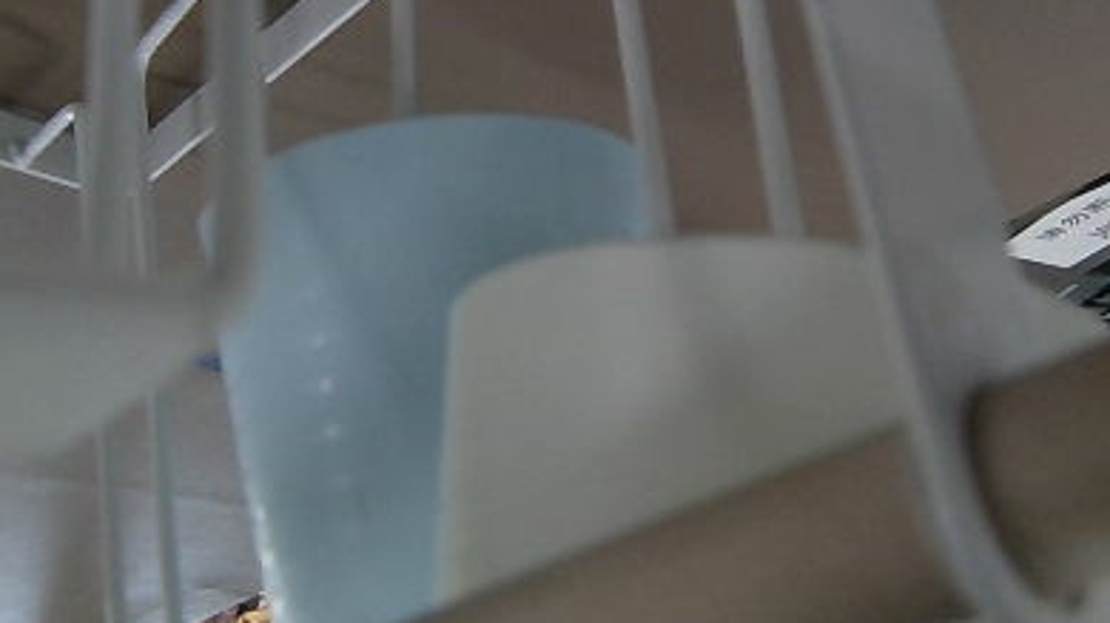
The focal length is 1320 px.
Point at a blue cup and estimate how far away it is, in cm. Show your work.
Position in the image: (391, 217)
Edge pixels: (260, 543), (502, 115)
Apparent size = √((502 - 260)² + (543 - 115)²) = 492 px
Actual size ≈ 6.9 cm
Depth = focal length × actual size / apparent size = 1320 × 6.9 / 492 = 18.5 cm
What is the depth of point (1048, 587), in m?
0.078
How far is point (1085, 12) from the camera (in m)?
0.339
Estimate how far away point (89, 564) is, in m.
0.596
